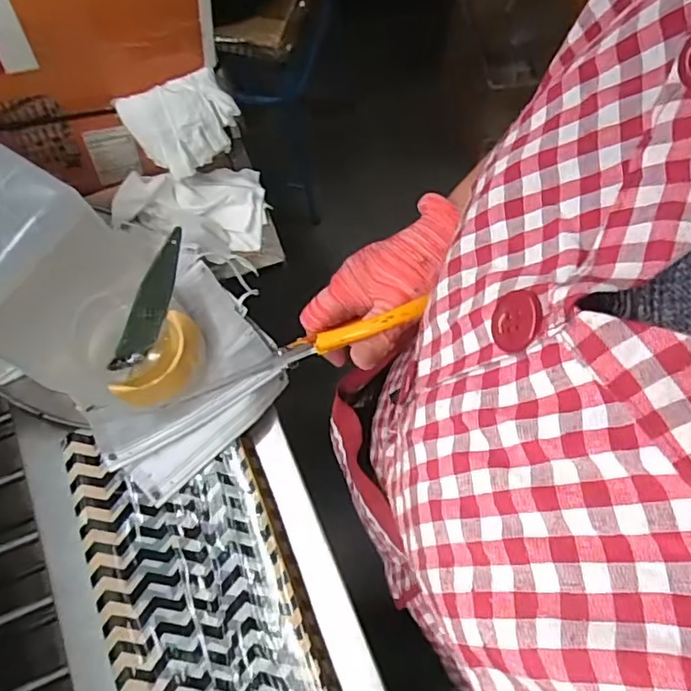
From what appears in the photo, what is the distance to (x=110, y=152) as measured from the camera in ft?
1.880

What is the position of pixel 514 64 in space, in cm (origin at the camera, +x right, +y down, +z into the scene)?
(45.2, -75.1, 149.9)

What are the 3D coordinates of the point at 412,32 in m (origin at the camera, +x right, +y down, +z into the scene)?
(0.164, -0.769, 1.376)

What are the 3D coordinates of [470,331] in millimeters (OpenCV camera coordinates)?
(52, -6, 233)

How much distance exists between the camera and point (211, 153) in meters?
0.555

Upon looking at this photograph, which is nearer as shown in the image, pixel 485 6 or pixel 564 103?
pixel 564 103

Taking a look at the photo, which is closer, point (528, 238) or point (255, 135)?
point (528, 238)

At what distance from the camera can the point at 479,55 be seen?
145.3 cm

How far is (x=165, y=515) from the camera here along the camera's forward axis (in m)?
0.486

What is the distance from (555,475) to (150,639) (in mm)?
401

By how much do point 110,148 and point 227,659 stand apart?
487 mm

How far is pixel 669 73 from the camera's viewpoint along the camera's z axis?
20.4 cm

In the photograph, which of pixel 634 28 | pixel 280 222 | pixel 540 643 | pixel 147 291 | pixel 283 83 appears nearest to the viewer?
pixel 540 643

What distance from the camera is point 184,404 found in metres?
0.499

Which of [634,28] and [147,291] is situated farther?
[147,291]

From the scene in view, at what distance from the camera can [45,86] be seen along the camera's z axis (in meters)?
0.479

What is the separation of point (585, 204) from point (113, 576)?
0.456 metres

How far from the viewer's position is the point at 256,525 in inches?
18.95

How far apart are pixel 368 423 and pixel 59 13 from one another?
39.8 cm

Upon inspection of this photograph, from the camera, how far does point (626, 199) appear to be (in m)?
0.206

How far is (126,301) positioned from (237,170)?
0.219 meters

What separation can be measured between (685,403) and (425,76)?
1468 millimetres

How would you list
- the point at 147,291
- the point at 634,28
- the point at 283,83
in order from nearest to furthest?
1. the point at 634,28
2. the point at 147,291
3. the point at 283,83
